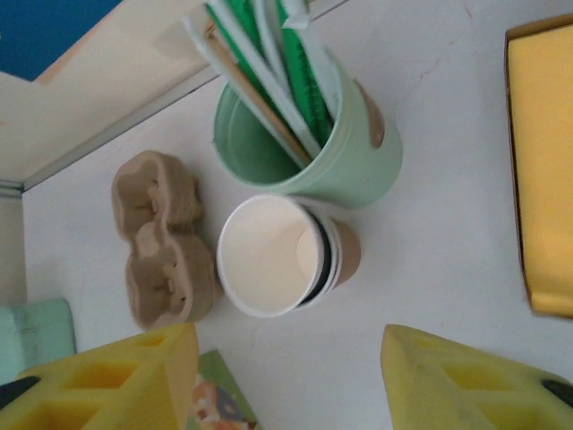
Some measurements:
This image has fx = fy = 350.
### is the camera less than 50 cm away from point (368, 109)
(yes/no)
yes

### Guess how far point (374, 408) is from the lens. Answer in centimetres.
34.0 cm

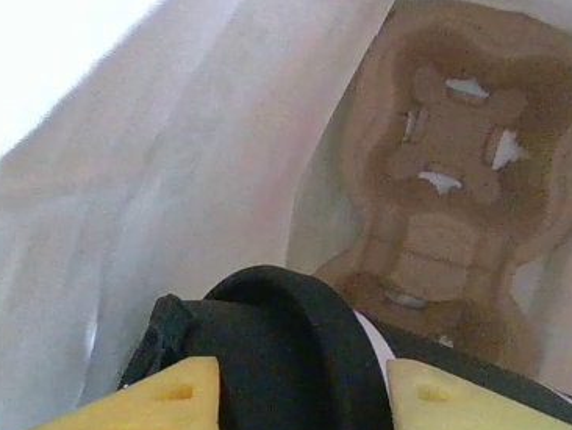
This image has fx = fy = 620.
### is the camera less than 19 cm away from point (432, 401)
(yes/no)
yes

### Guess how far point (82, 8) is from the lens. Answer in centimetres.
30.7 cm

